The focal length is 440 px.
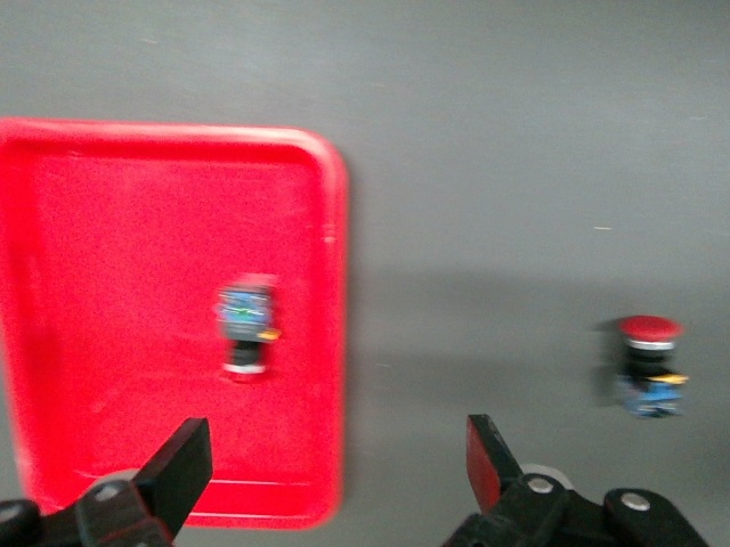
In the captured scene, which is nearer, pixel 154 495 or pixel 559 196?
pixel 154 495

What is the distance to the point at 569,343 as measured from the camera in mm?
373

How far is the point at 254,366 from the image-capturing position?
348 millimetres

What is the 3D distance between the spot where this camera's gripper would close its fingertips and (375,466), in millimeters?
262

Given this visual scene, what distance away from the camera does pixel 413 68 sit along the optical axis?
32.3 centimetres

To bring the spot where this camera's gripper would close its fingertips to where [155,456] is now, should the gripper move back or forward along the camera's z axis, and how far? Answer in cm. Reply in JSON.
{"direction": "back", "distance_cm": 4.0}

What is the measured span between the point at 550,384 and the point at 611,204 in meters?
0.159

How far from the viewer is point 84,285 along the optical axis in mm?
362

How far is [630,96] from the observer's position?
0.327 metres

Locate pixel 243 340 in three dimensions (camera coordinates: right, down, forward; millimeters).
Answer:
(-96, 48, 341)

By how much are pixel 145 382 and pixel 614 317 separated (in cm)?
40.4

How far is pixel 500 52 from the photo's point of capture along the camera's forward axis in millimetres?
320

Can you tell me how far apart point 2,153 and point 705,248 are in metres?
0.544

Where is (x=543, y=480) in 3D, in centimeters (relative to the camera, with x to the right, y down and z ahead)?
(4.2, 4.9, 10.6)

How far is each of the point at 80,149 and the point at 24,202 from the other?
0.062 metres

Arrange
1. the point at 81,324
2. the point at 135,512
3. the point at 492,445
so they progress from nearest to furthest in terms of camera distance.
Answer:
the point at 135,512 < the point at 492,445 < the point at 81,324

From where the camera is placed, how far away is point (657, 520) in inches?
3.60

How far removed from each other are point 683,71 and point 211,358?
43.1 cm

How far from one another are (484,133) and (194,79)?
22.0cm

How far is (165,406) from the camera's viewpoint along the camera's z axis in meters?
0.388

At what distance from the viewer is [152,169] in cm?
34.0

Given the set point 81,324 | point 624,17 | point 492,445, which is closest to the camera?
point 492,445

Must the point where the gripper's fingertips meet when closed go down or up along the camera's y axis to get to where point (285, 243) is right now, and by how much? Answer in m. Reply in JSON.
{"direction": "up", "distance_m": 0.090}

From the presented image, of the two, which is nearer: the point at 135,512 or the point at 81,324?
the point at 135,512

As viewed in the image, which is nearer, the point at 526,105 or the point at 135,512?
the point at 135,512

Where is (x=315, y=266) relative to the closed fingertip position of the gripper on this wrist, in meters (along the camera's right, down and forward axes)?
(-0.032, -0.072, 0.190)

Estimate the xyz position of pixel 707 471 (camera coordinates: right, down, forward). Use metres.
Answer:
(0.310, 0.176, 0.401)
